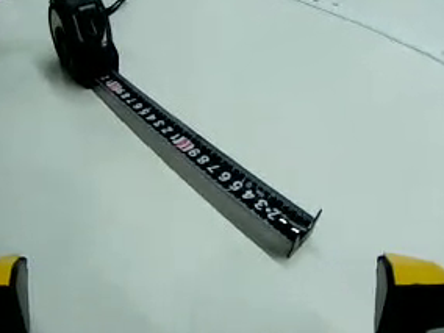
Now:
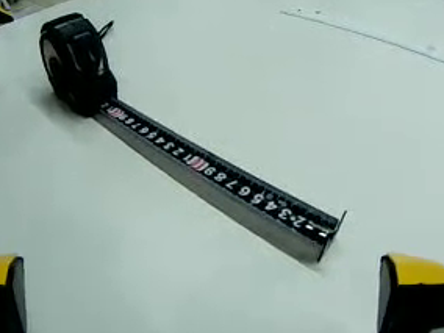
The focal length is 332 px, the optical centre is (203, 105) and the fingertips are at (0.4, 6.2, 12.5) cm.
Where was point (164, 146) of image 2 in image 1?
[155, 123]
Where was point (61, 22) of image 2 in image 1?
out of view
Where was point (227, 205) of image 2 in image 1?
[206, 189]
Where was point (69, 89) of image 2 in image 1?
[71, 59]
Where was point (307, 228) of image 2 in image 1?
[281, 222]
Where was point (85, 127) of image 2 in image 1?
[84, 98]
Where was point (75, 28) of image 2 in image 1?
[82, 0]
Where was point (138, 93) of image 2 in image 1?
[143, 67]
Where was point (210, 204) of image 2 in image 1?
[191, 186]
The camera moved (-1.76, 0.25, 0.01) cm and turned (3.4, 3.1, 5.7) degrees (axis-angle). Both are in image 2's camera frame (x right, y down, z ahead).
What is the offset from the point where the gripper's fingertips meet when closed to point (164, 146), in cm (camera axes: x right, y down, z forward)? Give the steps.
In image 1: (155, 123)
Lens distortion: small
Corrected for the turn = (155, 123) rotated by (-3.4, -3.1, -5.7) degrees = (139, 149)
Disparity in x = 139 − 164 = -25 px
Pixels from centre = 139 − 203 = -64 px
Depth = (focal length × move right − pixels from centre × move ahead) ÷ disparity = (332 × (-1.76) − (-64) × 0.01) ÷ (-25) = (-584.32 − (-0.64)) ÷ (-25) = -583.68 ÷ (-25) = 23.3 cm
Right of the camera = (x − centre x) × depth ÷ focal length = (164 − 203) × 23.3 ÷ 332 = -2.7 cm
Down from the camera = (y − centre y) × depth ÷ focal length = (146 − 105) × 23.3 ÷ 332 = 2.9 cm
From the fingertips = (right, down, depth) − fingertips = (-2.7, 2.9, 23.3) − (0.4, 6.2, 12.5) = (-3.1, -3.3, 10.8) cm
Between the fingers? no
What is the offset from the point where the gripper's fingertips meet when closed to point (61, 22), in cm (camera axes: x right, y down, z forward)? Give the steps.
In image 1: out of view, so can't triangulate
Estimated depth ≈ 28.4 cm
Right of the camera ≈ -13.3 cm
Down from the camera ≈ -7.7 cm
From the fingertips = (right, down, depth) − fingertips = (-13.3, -7.7, 28.4) − (0.4, 6.2, 12.5) = (-13.7, -13.9, 15.9) cm
Between the fingers? no
